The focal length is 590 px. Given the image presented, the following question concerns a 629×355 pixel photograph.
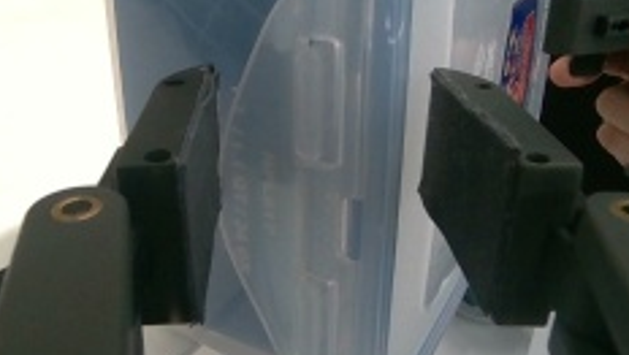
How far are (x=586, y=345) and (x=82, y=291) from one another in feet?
0.203

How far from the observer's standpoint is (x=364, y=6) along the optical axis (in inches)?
4.55

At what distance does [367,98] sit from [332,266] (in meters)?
0.050

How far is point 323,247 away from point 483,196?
66 mm

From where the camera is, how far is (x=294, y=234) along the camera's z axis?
160 mm

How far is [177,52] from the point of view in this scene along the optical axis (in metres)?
0.166

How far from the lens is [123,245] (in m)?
0.070

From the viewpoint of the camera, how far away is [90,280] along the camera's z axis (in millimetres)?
64

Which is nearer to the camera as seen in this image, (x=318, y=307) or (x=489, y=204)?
(x=489, y=204)

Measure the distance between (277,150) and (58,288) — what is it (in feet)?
0.306

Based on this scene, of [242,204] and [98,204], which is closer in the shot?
[98,204]

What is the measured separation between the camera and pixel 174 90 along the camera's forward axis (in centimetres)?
11.4

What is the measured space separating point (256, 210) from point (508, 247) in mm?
88

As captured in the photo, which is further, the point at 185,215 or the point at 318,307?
the point at 318,307

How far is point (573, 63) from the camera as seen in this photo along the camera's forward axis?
0.301m

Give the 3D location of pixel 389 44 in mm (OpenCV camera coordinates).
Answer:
(15, -27, 120)

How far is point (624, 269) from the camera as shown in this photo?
68 millimetres

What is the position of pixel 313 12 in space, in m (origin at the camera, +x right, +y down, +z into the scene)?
(0.000, -0.036, 0.127)

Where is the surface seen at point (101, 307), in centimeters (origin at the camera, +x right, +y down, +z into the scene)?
(-2.2, 1.3, 6.0)

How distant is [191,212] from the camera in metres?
0.090

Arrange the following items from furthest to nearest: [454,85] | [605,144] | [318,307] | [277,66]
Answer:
[605,144] > [318,307] > [277,66] > [454,85]

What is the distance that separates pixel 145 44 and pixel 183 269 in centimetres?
10.1

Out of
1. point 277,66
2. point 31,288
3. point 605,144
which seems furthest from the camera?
point 605,144
